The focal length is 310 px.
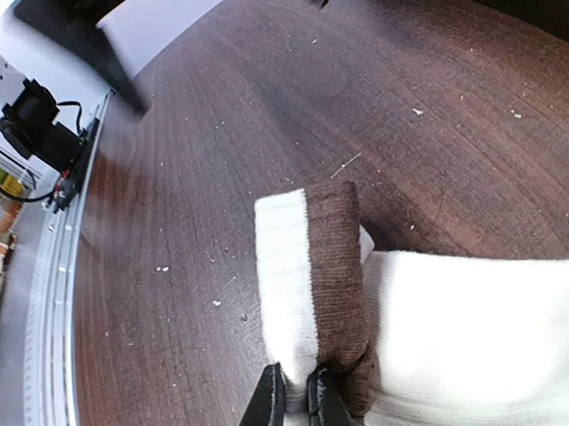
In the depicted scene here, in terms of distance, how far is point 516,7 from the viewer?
0.393 feet

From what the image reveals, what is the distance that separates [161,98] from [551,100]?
35.4 centimetres

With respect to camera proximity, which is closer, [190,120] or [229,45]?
[190,120]

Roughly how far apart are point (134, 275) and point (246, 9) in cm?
34.6

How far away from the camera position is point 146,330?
0.519ft

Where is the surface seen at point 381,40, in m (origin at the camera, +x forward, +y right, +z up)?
(0.173, 0.062, 0.111)

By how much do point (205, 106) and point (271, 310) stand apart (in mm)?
206

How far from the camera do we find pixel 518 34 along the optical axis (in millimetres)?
120

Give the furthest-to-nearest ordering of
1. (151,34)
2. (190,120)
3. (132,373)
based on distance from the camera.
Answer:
1. (151,34)
2. (190,120)
3. (132,373)

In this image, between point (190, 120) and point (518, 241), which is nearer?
point (518, 241)

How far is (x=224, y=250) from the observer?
0.508ft

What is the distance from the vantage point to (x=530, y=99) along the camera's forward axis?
10.3 cm

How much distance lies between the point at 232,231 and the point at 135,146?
0.202 m

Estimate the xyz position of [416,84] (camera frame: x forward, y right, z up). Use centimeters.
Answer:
(14.1, 6.8, 6.6)

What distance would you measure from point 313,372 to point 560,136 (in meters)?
0.130

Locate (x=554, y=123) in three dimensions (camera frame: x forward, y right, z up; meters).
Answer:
(0.093, 0.114, 0.038)

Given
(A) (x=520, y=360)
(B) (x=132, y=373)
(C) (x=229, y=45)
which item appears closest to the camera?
(A) (x=520, y=360)

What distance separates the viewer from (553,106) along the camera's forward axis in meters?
0.095

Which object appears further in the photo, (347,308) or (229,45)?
(229,45)

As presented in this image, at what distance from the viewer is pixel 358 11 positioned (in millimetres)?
205

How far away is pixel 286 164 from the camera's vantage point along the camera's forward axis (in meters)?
0.161

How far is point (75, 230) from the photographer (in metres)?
0.286
